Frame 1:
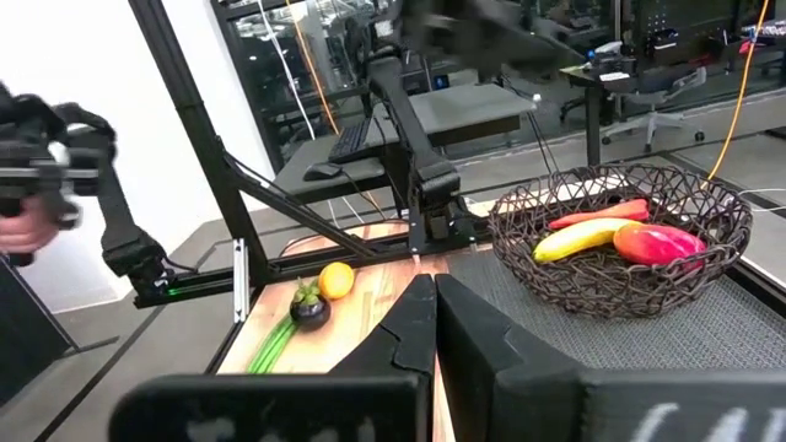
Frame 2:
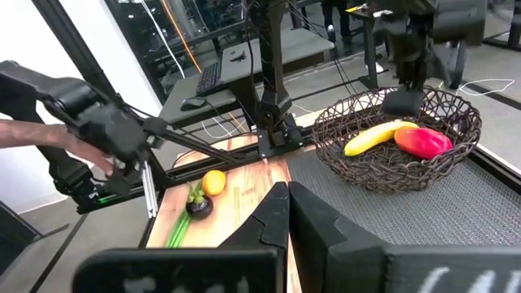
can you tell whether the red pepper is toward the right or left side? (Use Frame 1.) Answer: Right.
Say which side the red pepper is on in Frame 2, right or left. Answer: Right.
